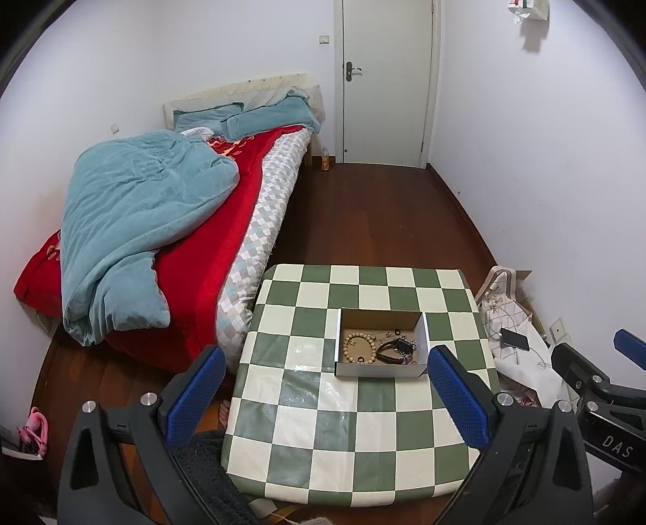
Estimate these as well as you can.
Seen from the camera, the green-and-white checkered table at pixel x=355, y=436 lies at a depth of 0.370 meters.
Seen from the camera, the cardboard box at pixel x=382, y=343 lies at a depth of 0.500 meters.
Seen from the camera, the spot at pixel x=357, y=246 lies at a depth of 1.391 meters.
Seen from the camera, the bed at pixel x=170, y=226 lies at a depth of 0.616 meters.
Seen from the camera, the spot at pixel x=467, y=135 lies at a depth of 1.337 meters.
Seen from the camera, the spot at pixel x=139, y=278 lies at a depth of 0.474 meters.
